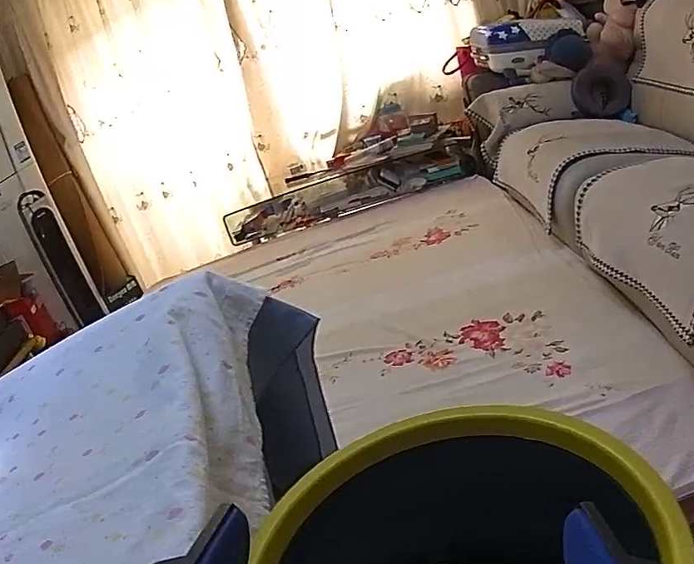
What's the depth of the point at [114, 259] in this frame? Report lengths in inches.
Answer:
110.8 in
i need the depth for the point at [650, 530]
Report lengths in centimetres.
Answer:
19.3 cm
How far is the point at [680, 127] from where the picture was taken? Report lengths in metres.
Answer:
1.436 m
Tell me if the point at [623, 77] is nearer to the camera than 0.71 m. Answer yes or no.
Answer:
no
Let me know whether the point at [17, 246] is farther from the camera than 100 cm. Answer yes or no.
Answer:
yes
